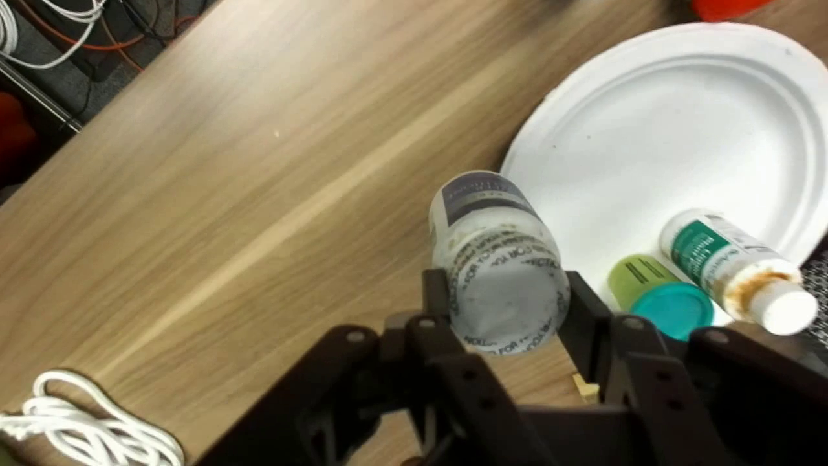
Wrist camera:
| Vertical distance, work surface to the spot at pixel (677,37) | 2cm. |
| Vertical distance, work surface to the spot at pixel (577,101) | 2cm. |
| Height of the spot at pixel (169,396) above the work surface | 0cm. |
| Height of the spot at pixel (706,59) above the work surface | 2cm. |
